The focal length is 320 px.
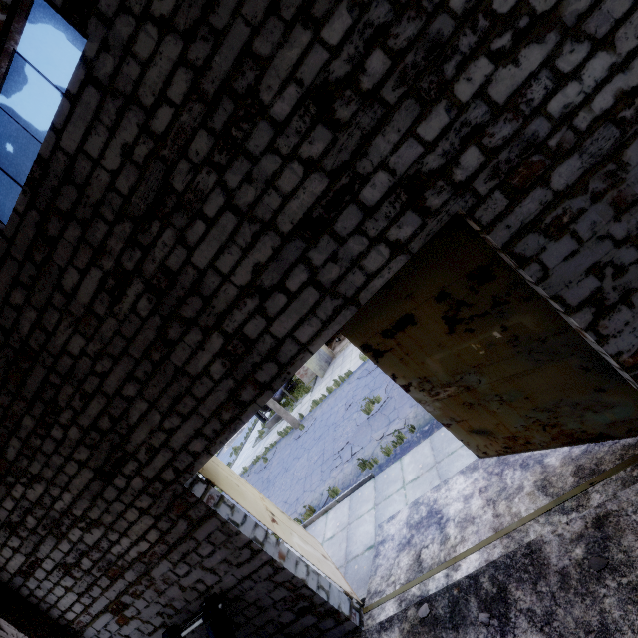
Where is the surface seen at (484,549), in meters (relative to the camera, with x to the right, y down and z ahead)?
(2.46, 3.42, 4.73)

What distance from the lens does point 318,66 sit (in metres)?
3.12

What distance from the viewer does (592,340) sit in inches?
138

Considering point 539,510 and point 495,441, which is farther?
point 495,441

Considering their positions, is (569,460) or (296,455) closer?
(569,460)

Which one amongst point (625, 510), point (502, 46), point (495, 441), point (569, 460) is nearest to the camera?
point (502, 46)

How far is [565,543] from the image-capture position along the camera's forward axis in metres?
3.99

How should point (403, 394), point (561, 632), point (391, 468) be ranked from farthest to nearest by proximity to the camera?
point (403, 394), point (391, 468), point (561, 632)

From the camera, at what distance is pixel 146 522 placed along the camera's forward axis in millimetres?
5441

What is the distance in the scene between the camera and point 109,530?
18.6ft

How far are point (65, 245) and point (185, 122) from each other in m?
2.29

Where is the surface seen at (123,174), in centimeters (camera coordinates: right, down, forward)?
(-230, -169, 375)

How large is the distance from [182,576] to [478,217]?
7377 mm

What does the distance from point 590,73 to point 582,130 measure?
1.47 feet

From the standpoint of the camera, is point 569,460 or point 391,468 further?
point 391,468

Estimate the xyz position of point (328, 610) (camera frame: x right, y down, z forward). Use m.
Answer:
(0.16, 4.90, 5.36)

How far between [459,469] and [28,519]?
8438 mm

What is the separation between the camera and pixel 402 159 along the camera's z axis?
3246mm

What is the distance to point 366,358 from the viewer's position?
17547 millimetres

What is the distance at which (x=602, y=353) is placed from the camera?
364cm

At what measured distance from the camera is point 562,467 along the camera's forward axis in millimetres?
4797

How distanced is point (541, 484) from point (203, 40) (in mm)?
7177

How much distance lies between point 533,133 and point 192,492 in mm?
6392
